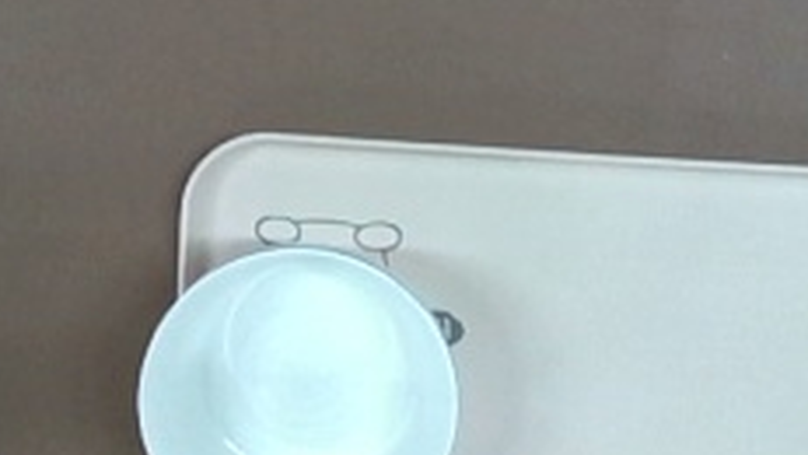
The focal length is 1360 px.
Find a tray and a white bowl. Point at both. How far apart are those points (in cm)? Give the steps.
Tray: at (687, 334), depth ≈ 56.6 cm
White bowl: at (299, 386), depth ≈ 54.8 cm
Difference across the image ≈ 16.1 cm
Depth difference = 56.6 - 54.8 = 1.8 cm
Straight-line distance = √(difference across the image² + depth difference²) = √(16.1² + 1.8²) = 16.2 cm
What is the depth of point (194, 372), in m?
0.534
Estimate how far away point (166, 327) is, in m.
0.507
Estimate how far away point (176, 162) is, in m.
0.553
